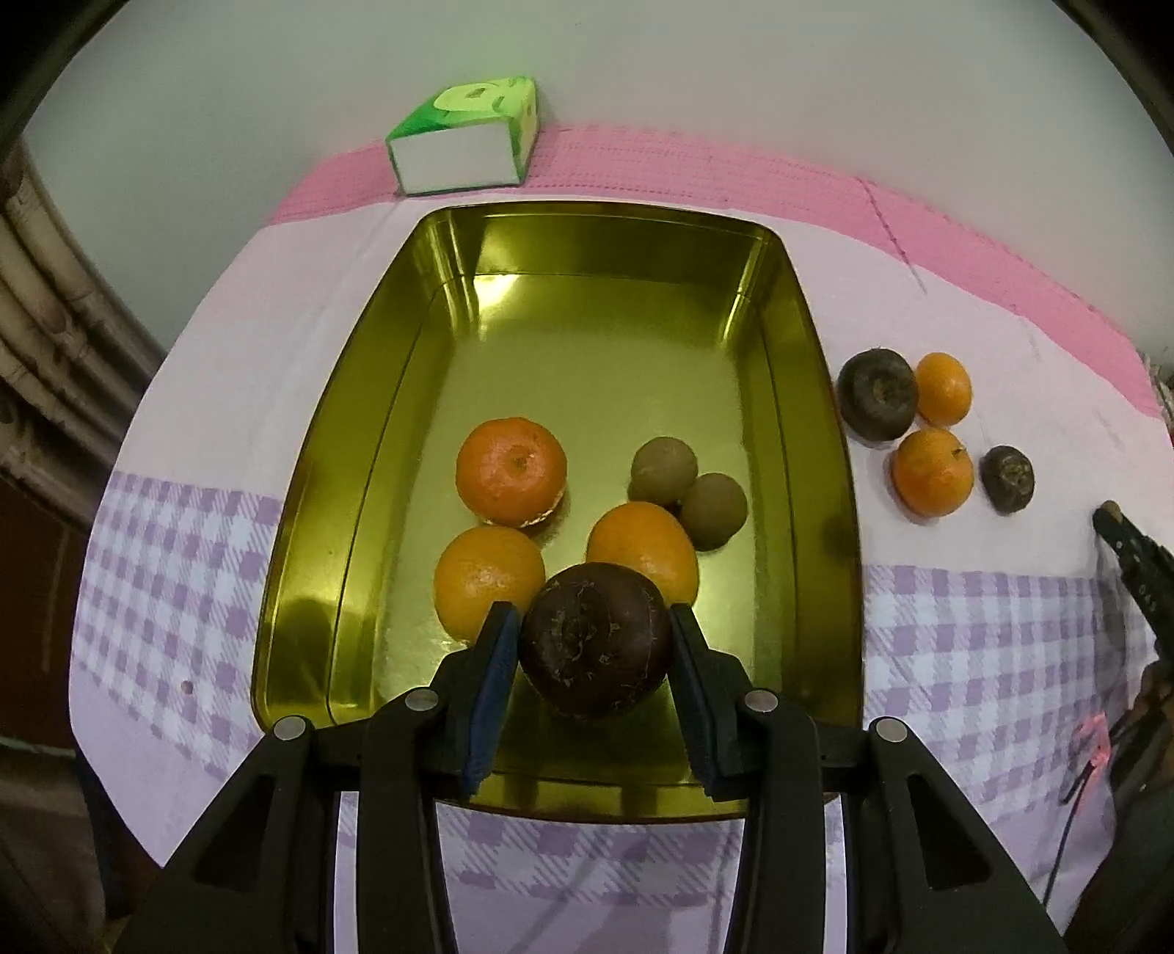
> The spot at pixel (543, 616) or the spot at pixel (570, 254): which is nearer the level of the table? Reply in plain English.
The one that's lower is the spot at pixel (570, 254).
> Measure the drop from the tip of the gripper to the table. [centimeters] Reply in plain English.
To bring its tips level with the table, the hand must descend 2.3 cm.
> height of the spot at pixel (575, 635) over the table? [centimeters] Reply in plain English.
The spot at pixel (575, 635) is 4.9 cm above the table.
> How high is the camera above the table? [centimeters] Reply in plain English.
The camera is 15.7 cm above the table.
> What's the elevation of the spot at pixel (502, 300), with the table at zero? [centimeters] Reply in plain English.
The spot at pixel (502, 300) is 0.0 cm above the table.
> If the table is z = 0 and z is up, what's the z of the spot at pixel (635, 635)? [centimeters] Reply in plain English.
The spot at pixel (635, 635) is 5.3 cm above the table.
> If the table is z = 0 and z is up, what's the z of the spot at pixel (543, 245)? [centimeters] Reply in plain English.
The spot at pixel (543, 245) is 2.1 cm above the table.
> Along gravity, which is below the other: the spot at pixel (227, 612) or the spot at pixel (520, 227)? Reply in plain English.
Of the spot at pixel (227, 612) and the spot at pixel (520, 227), the spot at pixel (227, 612) is lower.
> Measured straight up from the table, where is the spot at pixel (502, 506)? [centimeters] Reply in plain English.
Measured up from the table, the spot at pixel (502, 506) is at 2.4 cm.
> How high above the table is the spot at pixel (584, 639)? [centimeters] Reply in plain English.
Measured up from the table, the spot at pixel (584, 639) is at 5.0 cm.
